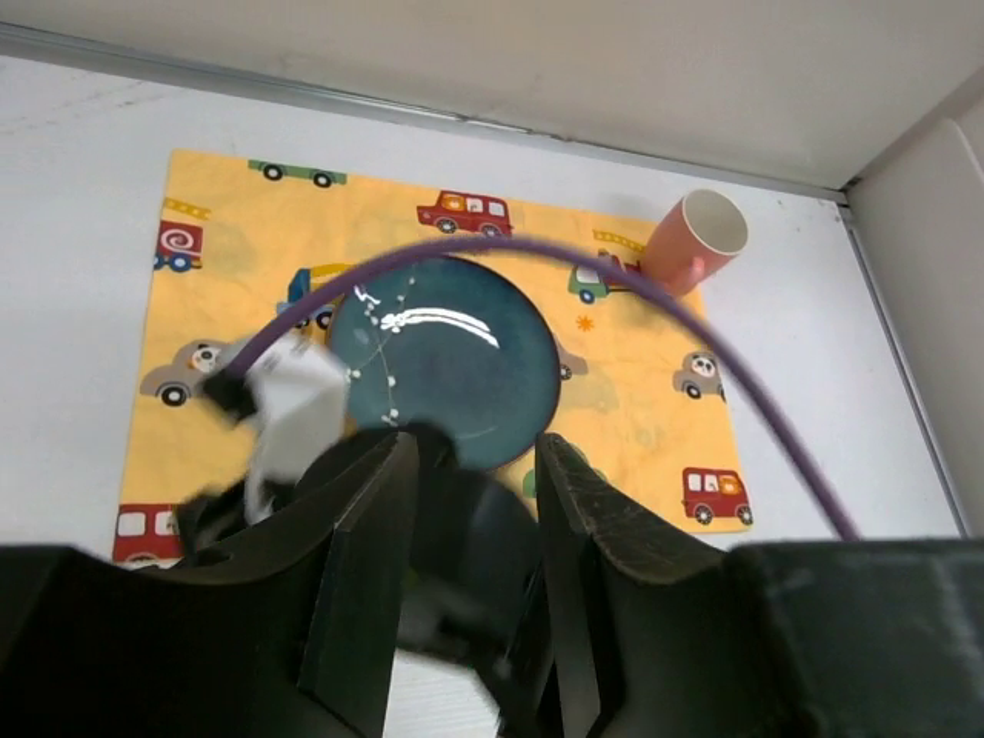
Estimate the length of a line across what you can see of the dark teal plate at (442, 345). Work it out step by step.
Physical size ≈ 21.1 cm
Opposite edges: (336, 316), (558, 395)
Apparent size = √((558 - 336)² + (395 - 316)²) = 236 px
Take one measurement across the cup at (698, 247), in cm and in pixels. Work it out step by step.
Physical size ≈ 7.5 cm
Opposite edges: (666, 216), (719, 268)
Apparent size = √((719 - 666)² + (268 - 216)²) = 74 px
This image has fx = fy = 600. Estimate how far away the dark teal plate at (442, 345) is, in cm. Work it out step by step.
Depth = focal length × physical size / apparent size = 600 × 21.1 / 236 = 53.6 cm
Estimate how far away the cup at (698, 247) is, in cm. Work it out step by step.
Depth = focal length × physical size / apparent size = 600 × 7.5 / 74 = 60.8 cm
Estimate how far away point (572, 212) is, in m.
0.684
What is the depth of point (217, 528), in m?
0.244
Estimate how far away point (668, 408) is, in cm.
62.1
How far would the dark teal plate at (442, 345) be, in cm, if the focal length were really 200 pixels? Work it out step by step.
Depth = focal length × physical size / apparent size = 200 × 21.1 / 236 = 17.9 cm
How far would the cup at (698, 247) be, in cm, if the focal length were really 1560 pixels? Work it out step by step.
Depth = focal length × physical size / apparent size = 1560 × 7.5 / 74 = 158.1 cm
